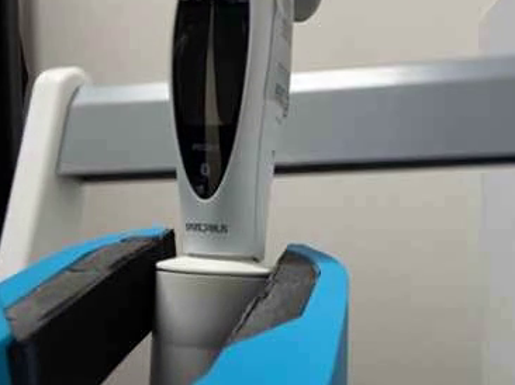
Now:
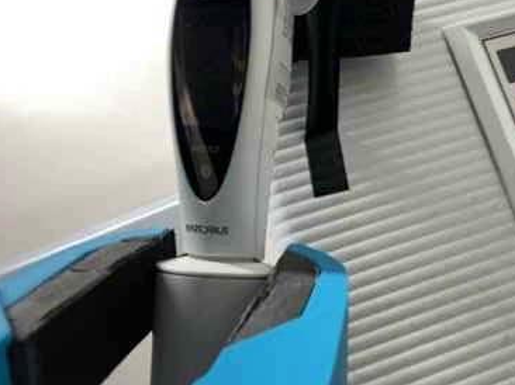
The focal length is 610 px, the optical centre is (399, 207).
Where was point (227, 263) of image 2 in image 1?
moved
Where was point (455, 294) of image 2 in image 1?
out of view
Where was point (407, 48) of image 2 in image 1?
out of view
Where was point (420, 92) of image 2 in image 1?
out of view
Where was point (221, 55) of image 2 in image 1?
moved
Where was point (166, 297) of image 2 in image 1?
moved
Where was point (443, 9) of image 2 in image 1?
out of view
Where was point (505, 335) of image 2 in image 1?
out of view
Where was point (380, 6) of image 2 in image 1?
out of view
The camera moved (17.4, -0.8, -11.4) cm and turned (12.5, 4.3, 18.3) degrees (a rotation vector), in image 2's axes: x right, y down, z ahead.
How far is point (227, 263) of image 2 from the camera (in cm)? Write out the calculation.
In image 1: it moved, so can't triangulate
Depth ≈ 12.8 cm
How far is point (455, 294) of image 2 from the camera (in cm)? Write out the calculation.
In image 1: out of view, so can't triangulate
Depth ≈ 31.7 cm
